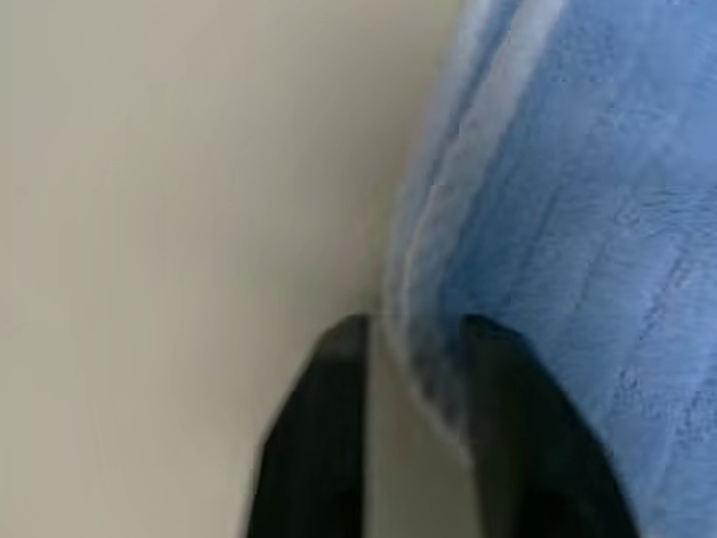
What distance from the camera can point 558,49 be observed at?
124mm

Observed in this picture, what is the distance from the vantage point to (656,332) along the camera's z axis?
12.2 centimetres

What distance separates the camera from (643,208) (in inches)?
4.81

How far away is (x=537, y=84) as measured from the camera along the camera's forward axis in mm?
125

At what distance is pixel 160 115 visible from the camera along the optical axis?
0.558ft

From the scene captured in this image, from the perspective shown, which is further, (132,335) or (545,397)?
(132,335)

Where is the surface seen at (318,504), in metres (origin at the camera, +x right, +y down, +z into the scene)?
(-0.005, 0.029, 0.078)

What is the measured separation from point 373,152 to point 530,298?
0.051m

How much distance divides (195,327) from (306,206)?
0.045 m

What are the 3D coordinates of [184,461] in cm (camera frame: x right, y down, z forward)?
(-4.7, 5.2, 17.3)

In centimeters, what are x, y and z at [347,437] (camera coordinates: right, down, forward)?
(-0.2, 2.3, 8.8)

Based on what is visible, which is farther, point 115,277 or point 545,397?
point 115,277

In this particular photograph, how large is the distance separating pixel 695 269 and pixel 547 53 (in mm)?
50

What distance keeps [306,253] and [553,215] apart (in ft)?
0.199

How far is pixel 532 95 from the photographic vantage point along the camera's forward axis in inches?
4.94

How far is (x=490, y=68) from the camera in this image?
12.6 centimetres

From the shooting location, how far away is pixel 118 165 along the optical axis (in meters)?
0.175

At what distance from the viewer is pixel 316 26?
0.504 feet

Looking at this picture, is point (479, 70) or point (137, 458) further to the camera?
point (137, 458)

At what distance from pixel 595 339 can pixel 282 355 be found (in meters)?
0.075
